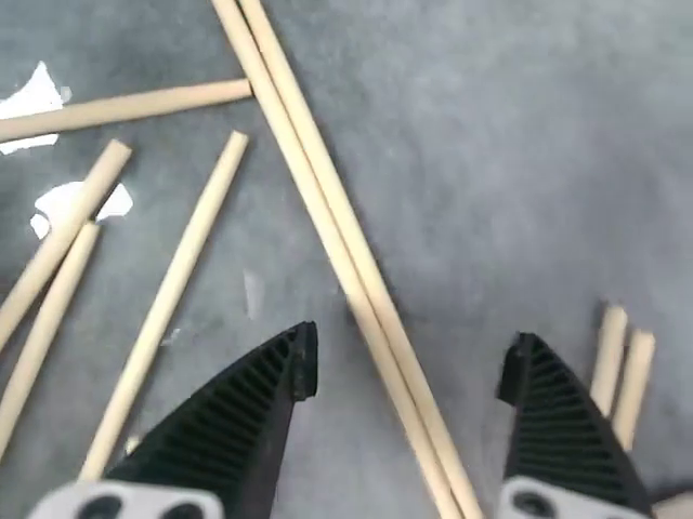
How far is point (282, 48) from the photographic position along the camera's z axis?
130mm

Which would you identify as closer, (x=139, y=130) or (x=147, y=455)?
(x=147, y=455)

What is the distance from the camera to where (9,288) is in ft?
0.431

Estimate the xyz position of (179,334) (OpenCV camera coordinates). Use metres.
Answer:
(-0.050, 0.021, 0.138)

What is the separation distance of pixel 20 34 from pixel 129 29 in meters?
0.027

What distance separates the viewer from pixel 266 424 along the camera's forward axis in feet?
0.310

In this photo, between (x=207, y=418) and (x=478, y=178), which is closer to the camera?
(x=207, y=418)

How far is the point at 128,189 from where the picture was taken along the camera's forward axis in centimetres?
12.9

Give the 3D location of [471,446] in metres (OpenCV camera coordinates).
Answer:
(0.035, 0.058, 0.153)

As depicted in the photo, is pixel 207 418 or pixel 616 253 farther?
pixel 616 253

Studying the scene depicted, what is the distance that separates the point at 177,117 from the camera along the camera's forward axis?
5.05 inches

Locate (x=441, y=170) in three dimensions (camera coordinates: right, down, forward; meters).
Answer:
(0.024, -0.026, 0.139)

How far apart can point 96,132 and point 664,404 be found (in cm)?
18.6

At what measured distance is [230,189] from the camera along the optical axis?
133mm

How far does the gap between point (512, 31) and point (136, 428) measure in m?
0.155

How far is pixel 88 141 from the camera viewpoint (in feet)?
0.416

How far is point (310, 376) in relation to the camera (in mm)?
119

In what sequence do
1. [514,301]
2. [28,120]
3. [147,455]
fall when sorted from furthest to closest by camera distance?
[514,301] → [28,120] → [147,455]

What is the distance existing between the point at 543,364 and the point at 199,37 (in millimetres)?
117

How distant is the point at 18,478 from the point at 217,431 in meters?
0.093

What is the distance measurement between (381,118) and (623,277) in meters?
0.088

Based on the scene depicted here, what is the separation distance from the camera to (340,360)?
0.144 meters

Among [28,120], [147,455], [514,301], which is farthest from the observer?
[514,301]
